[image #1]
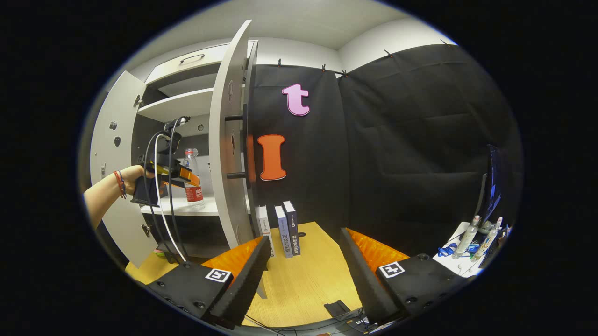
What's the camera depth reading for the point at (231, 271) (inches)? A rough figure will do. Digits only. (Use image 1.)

3

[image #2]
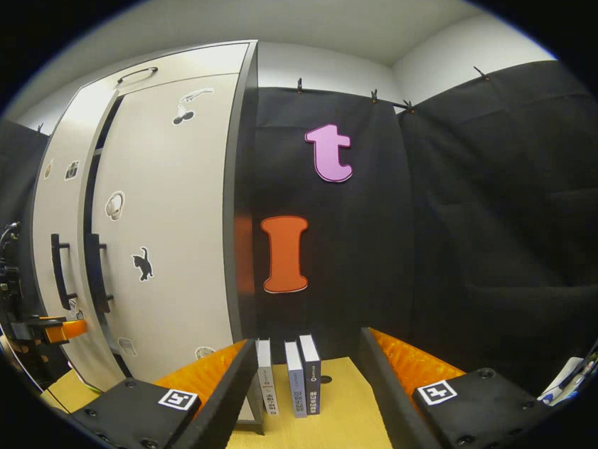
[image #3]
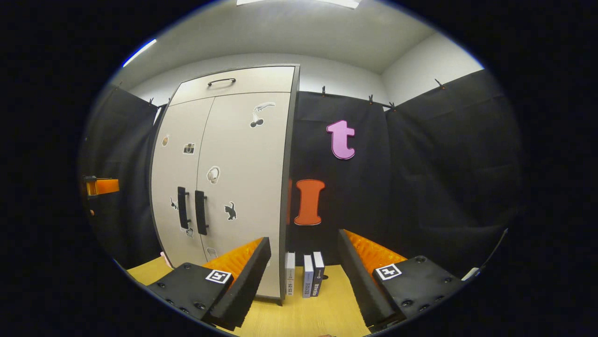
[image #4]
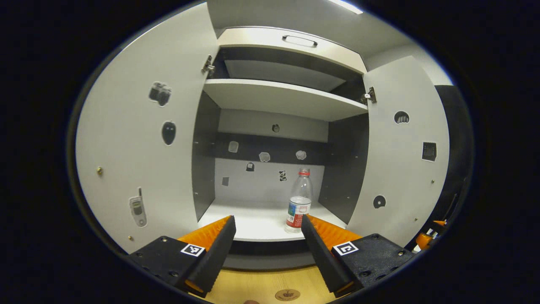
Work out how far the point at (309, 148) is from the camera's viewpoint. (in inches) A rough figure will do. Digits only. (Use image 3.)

32

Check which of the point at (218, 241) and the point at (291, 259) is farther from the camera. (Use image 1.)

point at (291, 259)

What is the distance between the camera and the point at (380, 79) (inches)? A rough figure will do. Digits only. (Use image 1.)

26

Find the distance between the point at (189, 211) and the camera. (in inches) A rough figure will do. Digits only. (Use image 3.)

15

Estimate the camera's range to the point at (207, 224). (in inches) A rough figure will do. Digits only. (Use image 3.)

15

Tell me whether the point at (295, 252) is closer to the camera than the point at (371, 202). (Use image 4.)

no

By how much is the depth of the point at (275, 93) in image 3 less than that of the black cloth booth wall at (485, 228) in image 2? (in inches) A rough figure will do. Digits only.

6

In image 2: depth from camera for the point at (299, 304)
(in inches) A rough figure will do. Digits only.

30

